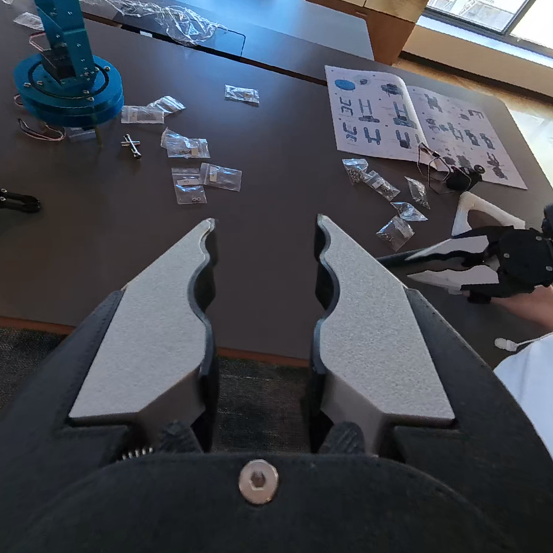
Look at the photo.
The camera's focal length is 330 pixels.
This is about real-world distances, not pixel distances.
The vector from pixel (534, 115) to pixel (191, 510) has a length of 15 ft.
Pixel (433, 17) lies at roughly 10 ft from the camera.
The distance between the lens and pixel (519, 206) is 2 ft.
